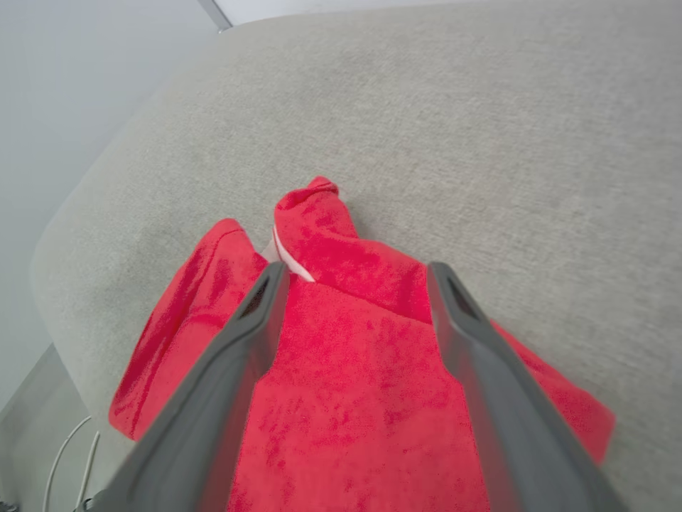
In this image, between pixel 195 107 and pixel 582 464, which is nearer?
pixel 582 464

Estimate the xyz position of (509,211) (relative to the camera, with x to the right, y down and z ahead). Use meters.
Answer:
(0.092, -0.024, 0.185)

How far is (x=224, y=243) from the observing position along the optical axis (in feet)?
0.688

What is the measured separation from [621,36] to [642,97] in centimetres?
6.8

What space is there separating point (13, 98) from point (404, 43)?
0.792m

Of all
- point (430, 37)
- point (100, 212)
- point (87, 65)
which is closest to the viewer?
point (430, 37)

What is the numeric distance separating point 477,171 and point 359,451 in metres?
0.165

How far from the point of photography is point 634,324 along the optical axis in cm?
13.9

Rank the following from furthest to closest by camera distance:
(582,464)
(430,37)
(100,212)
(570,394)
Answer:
(100,212), (430,37), (570,394), (582,464)

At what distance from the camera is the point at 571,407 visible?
126 millimetres

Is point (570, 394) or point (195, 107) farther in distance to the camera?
point (195, 107)

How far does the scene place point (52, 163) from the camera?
2.459 ft

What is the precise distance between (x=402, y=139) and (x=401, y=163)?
0.079ft

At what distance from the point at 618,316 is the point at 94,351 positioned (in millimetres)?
356

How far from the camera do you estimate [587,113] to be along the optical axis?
0.197 meters

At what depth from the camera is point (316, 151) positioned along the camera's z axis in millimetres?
279

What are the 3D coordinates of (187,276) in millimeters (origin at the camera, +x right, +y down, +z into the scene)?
(-93, 13, 212)

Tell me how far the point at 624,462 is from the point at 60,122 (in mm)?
999

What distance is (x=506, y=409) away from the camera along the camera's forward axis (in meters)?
0.063

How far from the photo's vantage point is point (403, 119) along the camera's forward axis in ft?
0.841

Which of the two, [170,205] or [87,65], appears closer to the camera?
[170,205]

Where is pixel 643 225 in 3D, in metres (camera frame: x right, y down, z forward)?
(0.142, -0.015, 0.155)

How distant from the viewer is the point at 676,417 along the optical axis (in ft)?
0.394
